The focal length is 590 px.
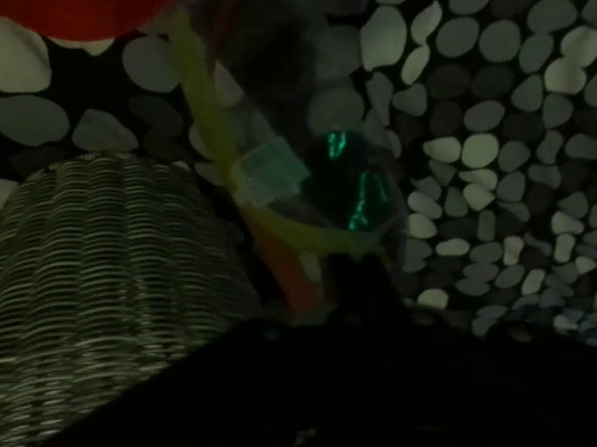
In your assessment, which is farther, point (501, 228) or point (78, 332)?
point (501, 228)

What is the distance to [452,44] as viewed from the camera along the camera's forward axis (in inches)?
16.34

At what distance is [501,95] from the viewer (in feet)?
1.47

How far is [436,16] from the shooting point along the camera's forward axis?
15.65 inches

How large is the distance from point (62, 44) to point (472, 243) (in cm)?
37.8

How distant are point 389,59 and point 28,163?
0.27 m

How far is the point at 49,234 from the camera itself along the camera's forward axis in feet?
1.19

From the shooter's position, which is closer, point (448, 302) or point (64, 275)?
point (64, 275)

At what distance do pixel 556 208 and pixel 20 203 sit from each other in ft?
1.43

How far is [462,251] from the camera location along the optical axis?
552 millimetres

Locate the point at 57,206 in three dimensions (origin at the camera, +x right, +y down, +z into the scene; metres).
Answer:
(-0.163, -0.012, 0.385)

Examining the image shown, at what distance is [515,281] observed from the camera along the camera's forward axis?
0.59m

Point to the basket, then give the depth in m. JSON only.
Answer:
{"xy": [102, 281], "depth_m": 0.330}

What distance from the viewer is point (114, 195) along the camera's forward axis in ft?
1.31

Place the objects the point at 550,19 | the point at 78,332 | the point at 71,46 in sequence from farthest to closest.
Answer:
the point at 550,19 → the point at 71,46 → the point at 78,332

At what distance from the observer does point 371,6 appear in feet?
1.22

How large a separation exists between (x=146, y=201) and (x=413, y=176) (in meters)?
0.21

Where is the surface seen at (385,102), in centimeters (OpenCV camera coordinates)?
(6.1, -8.6, 42.6)
